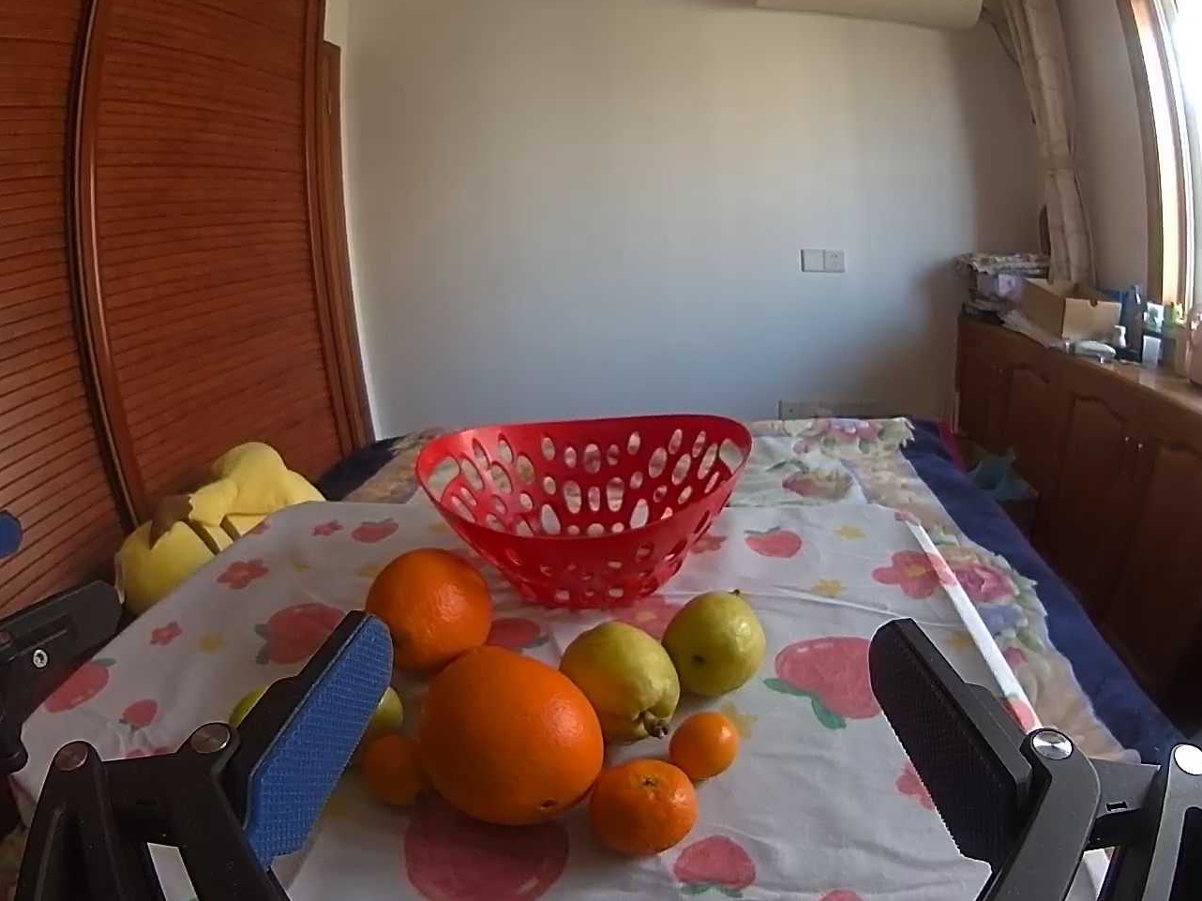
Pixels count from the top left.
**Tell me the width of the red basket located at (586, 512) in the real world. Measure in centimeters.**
17.2 centimeters

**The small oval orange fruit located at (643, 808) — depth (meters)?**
0.203 meters

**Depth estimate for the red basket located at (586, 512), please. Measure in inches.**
20.4 inches

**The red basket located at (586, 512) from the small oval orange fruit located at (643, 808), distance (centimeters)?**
33.1 centimeters

